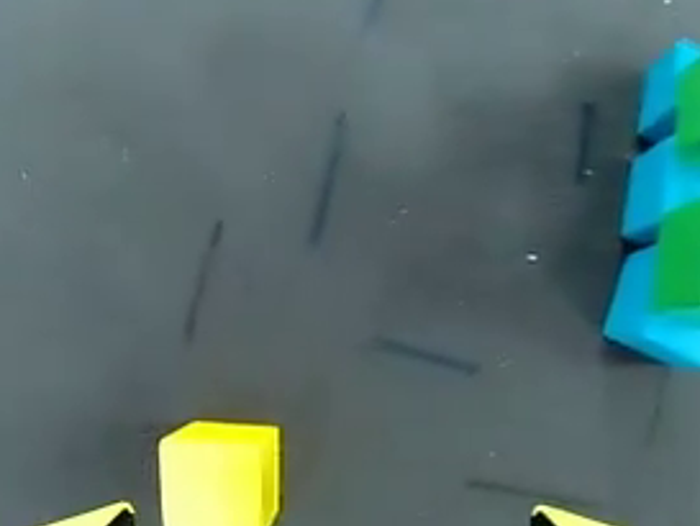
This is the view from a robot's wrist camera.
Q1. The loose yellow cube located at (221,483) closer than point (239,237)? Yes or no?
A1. yes

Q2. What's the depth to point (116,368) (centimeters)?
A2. 17.3 centimeters

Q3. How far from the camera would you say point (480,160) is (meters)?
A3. 0.177 meters

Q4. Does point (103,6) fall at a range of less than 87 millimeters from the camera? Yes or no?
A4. no

